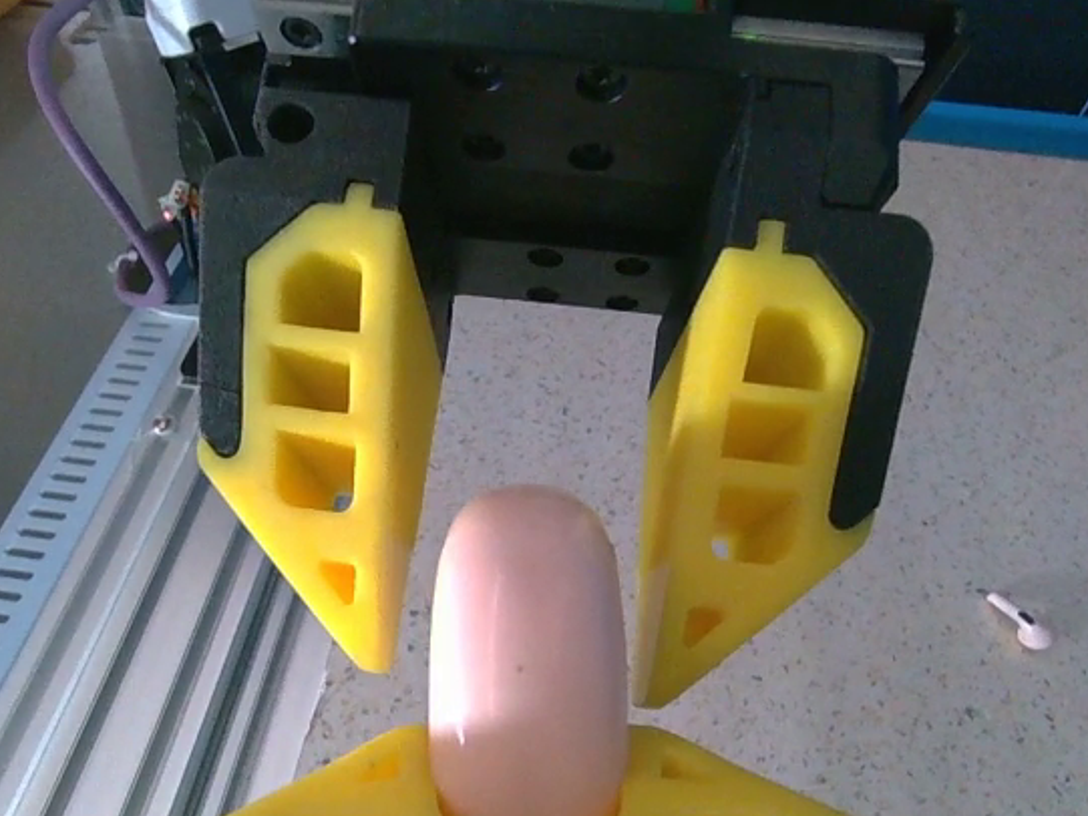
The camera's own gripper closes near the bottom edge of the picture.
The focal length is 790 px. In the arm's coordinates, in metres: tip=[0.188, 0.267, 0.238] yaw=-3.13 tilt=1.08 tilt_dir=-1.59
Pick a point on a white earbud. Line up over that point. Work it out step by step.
White earbud: pixel (1022, 622)
Going straight down, the gripper lands at: (533, 776)
Error right in the picture ≈ 0.238 m
Error up in the picture ≈ 0.130 m
Picture right, in the arm's axes = (cos(yaw), sin(yaw)) = (cos(-3.13), sin(-3.13)) = (-1.000, -0.012)
Picture up, in the arm's axes = (-sin(yaw), cos(yaw)) = (0.012, -1.000)
Move = error right × picture right + error up × picture up = 0.238 × (-1.000, -0.012) + 0.130 × (0.012, -1.000) = (-0.236, -0.133) m
Target = tip + move = (0.188, 0.267) + (-0.236, -0.133) = (-0.048, 0.134) m
Length of the move = √((-0.236)² + (-0.133)²) = 0.271 m
Lined up already (within 0.02 m)? 0.271 ≥ 0.02, so no
